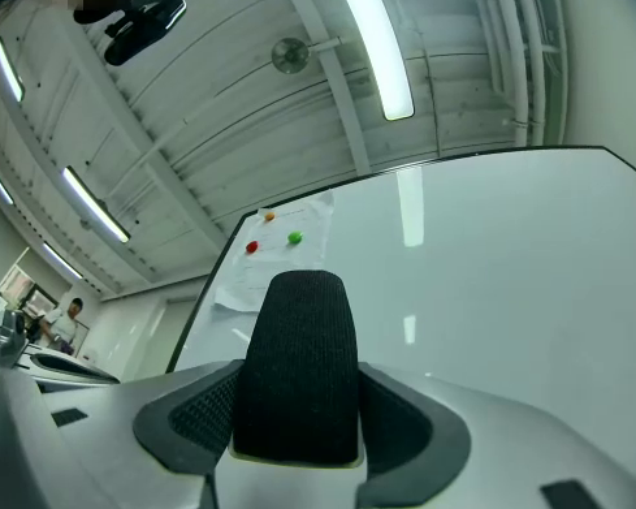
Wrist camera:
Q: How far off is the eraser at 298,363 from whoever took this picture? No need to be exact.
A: 9 cm
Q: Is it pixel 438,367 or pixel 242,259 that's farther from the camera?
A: pixel 242,259
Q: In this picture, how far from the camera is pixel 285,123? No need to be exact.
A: 135 cm
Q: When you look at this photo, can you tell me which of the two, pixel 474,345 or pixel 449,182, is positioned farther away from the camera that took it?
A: pixel 449,182
